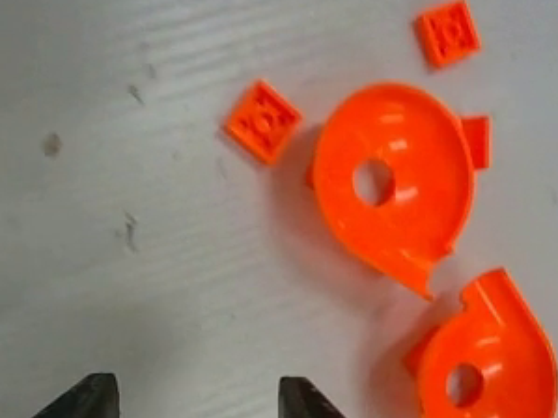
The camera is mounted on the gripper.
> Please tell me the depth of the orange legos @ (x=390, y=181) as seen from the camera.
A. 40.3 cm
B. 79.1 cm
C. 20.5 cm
C
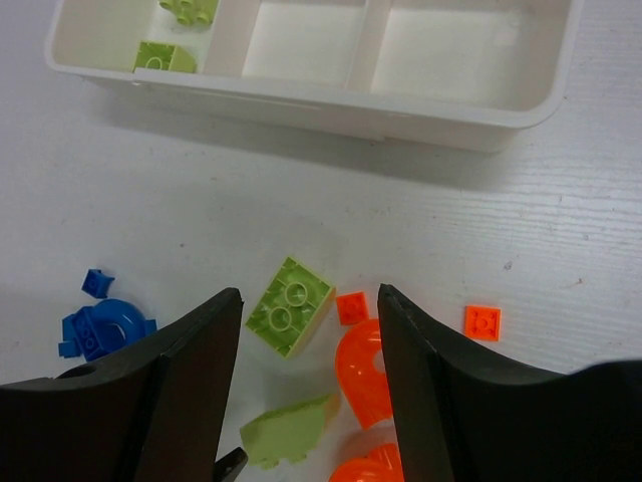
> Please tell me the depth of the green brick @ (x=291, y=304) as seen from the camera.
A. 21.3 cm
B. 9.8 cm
A
